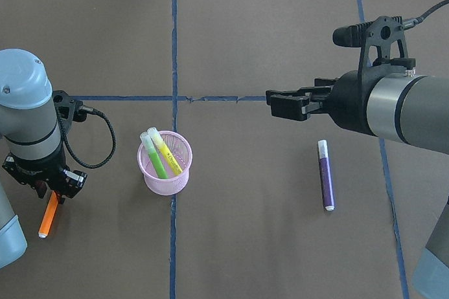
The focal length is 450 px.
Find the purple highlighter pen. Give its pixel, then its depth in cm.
(326, 178), 83.4 cm
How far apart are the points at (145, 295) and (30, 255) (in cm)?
21.3
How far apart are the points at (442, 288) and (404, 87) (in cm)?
21.4
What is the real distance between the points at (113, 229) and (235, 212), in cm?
22.1
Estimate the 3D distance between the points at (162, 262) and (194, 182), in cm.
15.4
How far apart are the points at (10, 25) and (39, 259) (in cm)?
49.5
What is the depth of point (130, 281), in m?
0.772
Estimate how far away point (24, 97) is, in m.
0.529
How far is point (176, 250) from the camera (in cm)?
79.3
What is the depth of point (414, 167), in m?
0.854
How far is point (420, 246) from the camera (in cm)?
79.5
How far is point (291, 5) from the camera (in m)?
0.980
